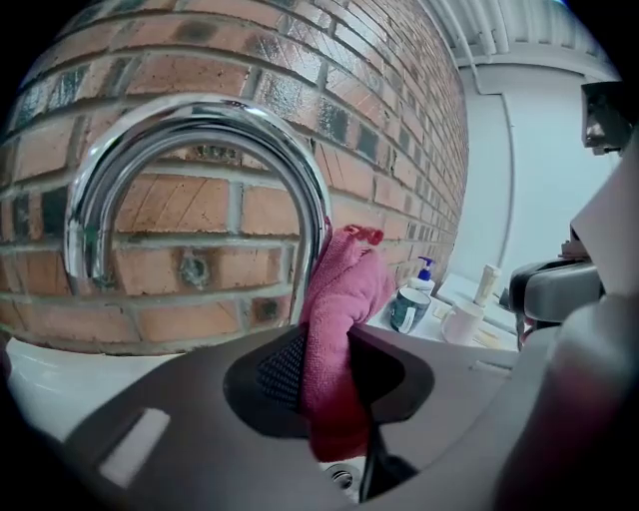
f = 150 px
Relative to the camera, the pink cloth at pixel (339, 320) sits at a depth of 0.089 m.
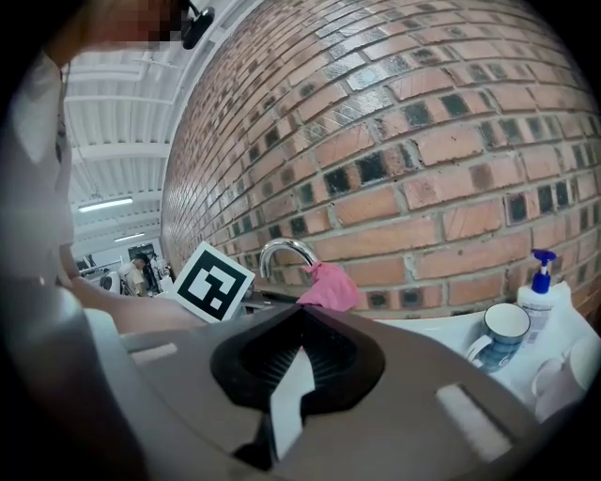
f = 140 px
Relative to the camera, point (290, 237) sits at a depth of 0.347 m.
